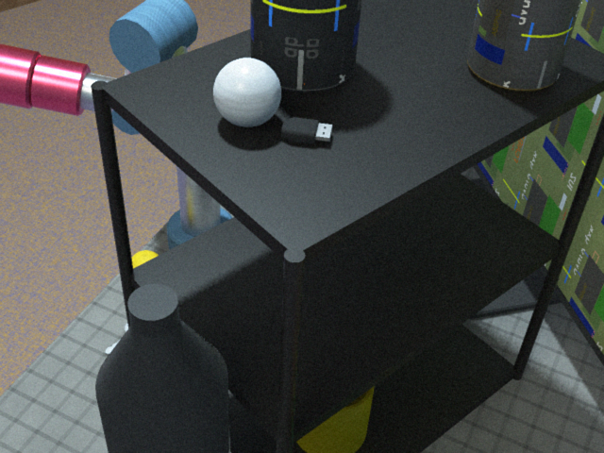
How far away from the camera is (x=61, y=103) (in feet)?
3.340

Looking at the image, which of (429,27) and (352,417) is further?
(352,417)

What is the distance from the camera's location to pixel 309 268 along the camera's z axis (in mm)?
688

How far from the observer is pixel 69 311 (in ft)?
6.899

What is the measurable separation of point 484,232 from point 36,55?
612mm

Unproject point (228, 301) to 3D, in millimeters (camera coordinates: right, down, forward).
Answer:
(-59, 60, 657)

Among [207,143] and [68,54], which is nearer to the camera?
[207,143]

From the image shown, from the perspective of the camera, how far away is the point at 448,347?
864 millimetres

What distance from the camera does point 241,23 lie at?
10.588 feet

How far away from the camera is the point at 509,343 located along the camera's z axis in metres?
0.887

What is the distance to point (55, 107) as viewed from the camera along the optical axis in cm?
102.5

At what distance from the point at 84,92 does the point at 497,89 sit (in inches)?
24.12

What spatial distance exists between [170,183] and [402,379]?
1.760m

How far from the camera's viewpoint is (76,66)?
1021 millimetres

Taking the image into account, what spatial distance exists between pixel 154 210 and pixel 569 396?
172.8cm

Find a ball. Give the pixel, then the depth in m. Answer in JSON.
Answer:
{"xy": [246, 92], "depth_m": 0.494}

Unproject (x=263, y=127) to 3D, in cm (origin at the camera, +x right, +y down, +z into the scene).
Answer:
(-2.5, -6.3, 52.5)

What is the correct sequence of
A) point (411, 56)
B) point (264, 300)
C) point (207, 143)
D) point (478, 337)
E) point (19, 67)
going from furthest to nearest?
point (19, 67)
point (478, 337)
point (264, 300)
point (411, 56)
point (207, 143)
